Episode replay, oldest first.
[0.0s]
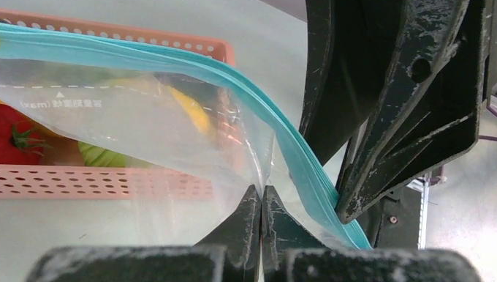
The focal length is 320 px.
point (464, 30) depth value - 11.6 centimeters
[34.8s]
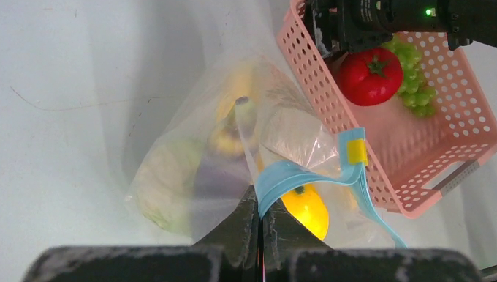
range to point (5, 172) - 34.1 centimeters
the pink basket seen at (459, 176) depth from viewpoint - 39.3 centimeters
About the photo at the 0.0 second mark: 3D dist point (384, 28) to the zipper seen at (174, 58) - 10.4 centimeters
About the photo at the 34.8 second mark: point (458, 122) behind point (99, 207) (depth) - 9.3 centimeters
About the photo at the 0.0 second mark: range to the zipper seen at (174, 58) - 11.9 centimeters
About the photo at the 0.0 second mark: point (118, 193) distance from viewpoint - 34.6 centimeters
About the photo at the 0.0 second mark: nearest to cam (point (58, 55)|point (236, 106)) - Point (58, 55)
